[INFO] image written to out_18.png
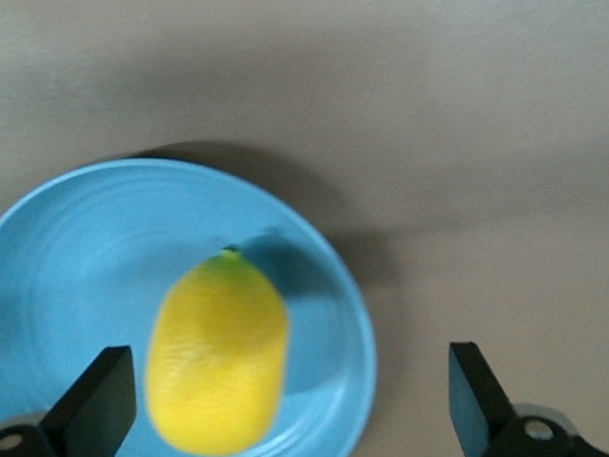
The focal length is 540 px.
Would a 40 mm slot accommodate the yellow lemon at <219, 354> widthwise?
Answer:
no
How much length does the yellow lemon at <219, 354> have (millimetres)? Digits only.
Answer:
86
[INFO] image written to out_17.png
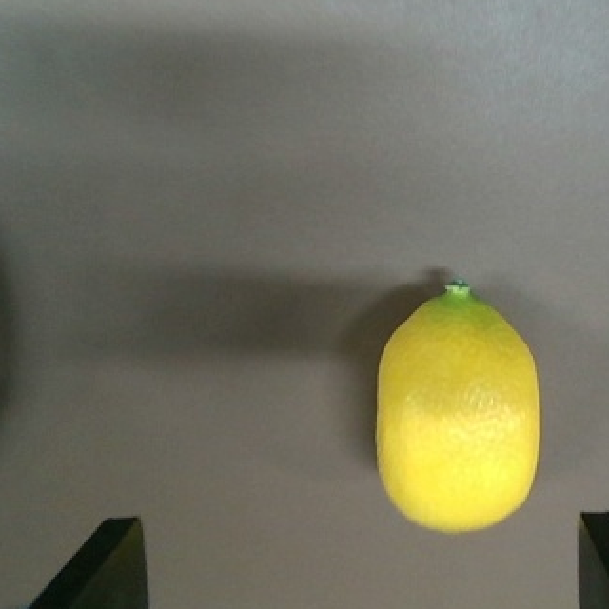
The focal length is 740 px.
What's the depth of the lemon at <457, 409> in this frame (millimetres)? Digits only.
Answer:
241
